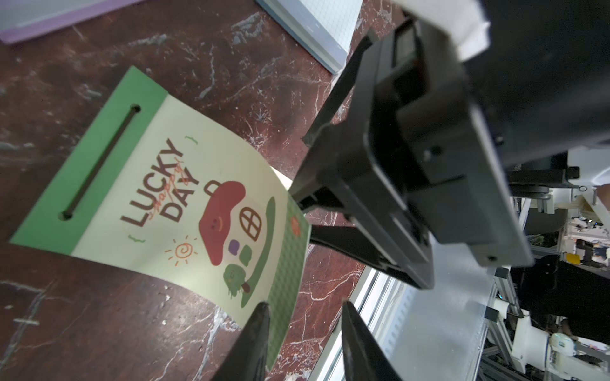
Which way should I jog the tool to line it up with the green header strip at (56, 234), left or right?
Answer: left
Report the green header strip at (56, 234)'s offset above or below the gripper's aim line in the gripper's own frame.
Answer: up 2.5 centimeters
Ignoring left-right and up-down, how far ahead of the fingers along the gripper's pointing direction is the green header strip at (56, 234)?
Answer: approximately 1.8 centimeters
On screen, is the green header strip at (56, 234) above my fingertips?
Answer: yes
